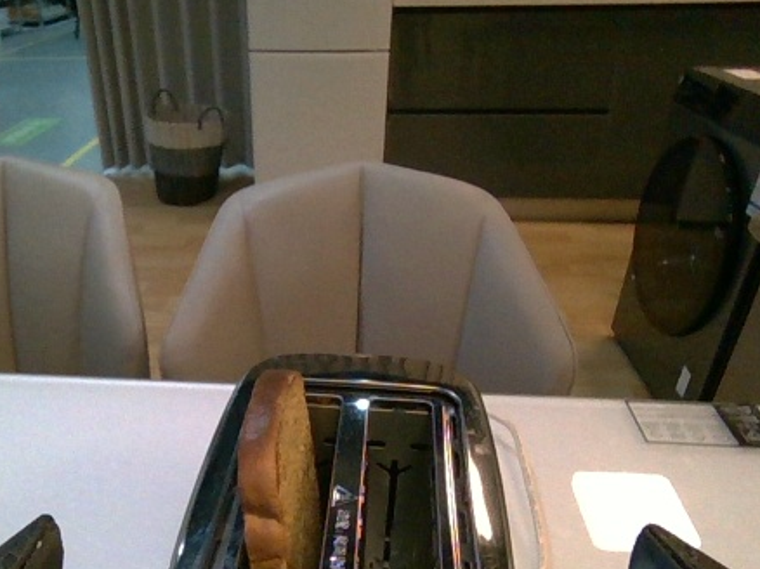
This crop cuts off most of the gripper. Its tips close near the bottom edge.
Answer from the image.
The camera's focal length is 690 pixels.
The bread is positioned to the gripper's left.
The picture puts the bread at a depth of 30.6 cm.
